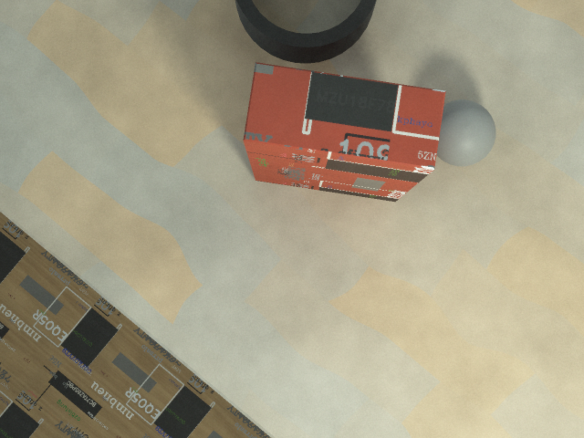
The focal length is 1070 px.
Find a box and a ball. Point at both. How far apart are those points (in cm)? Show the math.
Box: at (340, 132), depth ≈ 51.7 cm
Ball: at (465, 133), depth ≈ 66.8 cm
Gap in the image plane ≈ 8.5 cm
Depth gap = 66.8 − 51.7 = 15.1 cm
Total distance = √(gap in the image plane² + depth gap²) = √(8.5² + 15.1²) = 17.3 cm
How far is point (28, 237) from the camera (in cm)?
151.1
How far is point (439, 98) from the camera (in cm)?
51.8
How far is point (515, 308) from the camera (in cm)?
70.3
